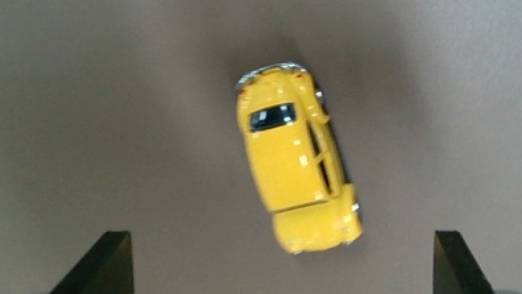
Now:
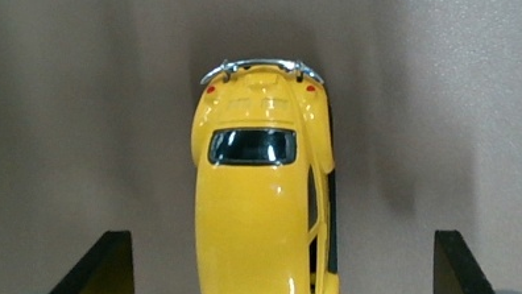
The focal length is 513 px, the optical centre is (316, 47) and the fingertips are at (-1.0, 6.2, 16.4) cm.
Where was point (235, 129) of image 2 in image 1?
[262, 110]
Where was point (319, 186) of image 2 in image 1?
[318, 131]
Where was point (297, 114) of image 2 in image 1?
[294, 93]
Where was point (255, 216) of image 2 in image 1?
[285, 157]
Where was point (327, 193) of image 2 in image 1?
[328, 133]
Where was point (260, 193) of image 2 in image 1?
[284, 142]
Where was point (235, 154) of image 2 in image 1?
[265, 123]
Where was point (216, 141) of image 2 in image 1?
[252, 119]
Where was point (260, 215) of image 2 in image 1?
[287, 155]
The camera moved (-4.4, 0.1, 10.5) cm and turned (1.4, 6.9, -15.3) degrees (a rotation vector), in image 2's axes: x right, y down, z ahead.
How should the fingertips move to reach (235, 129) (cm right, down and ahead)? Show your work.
In image 1: (262, 110)
Lens distortion: small
Corrected for the turn = (262, 110) rotated by (-1.4, -6.9, 15.3) degrees = (182, 99)
Parallax in x = 182 − 235 = -53 px
Pixels from centre = 182 − 316 = -134 px
Depth = (focal length × move right − pixels from centre × move ahead) / parallax = (513 × (-4.4) − (-134) × 10.5) / (-53) = (-2257.2 − (-1407)) / (-53) = -850.2 / (-53) = 16.0 cm
Right of the camera = (x − centre x) × depth / focal length = (235 − 316) × 16.0 / 513 = -2.5 cm
Down from the camera = (y − centre y) × depth / focal length = (129 − 47) × 16.0 / 513 = 2.6 cm
Offset = (right, down, depth) − fingertips = (-2.5, 2.6, 16.0) − (-1.0, 6.2, 16.4) = (-1.5, -3.6, -0.4) cm
Between the fingers? no
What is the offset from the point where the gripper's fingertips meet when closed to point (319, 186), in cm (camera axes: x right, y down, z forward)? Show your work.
In image 1: (318, 131)
Lens distortion: small
Corrected for the turn = (318, 131) rotated by (-1.4, -6.9, 15.3) degrees = (232, 134)
Parallax in x = 232 − 319 = -87 px
Pixels from centre = 232 − 316 = -84 px
Depth = (focal length × move right − pixels from centre × move ahead) / parallax = (513 × (-4.4) − (-84) × 10.5) / (-87) = (-2257.2 − (-882)) / (-87) = -1375.2 / (-87) = 15.8 cm
Right of the camera = (x − centre x) × depth / focal length = (319 − 316) × 15.8 / 513 = 0.1 cm
Down from the camera = (y − centre y) × depth / focal length = (186 − 47) × 15.8 / 513 = 4.3 cm
Offset = (right, down, depth) − fingertips = (0.1, 4.3, 15.8) − (-1.0, 6.2, 16.4) = (1.1, -1.9, -0.6) cm
Between the fingers? no
